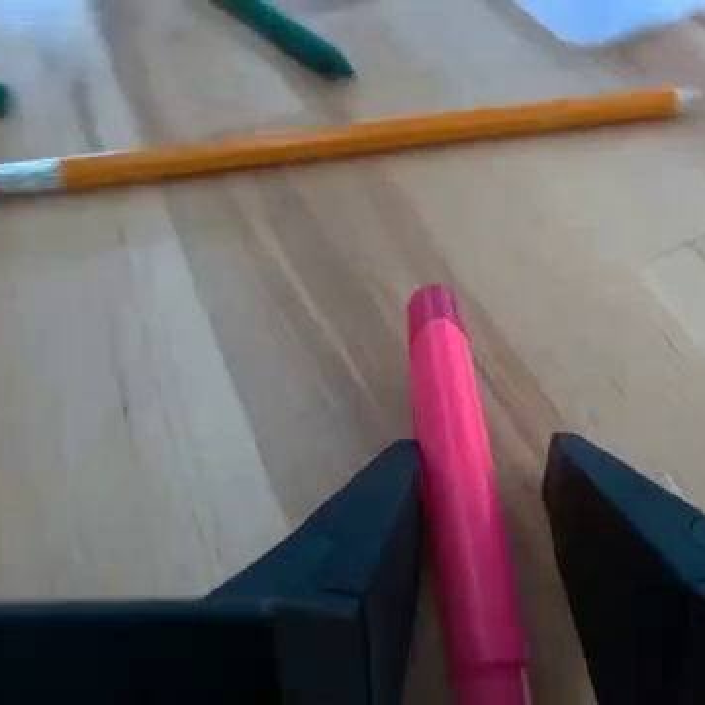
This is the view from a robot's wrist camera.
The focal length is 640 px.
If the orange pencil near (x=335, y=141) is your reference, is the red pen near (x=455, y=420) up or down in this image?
down
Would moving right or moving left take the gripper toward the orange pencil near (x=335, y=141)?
left
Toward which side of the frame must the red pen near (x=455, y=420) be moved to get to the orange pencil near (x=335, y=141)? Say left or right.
left
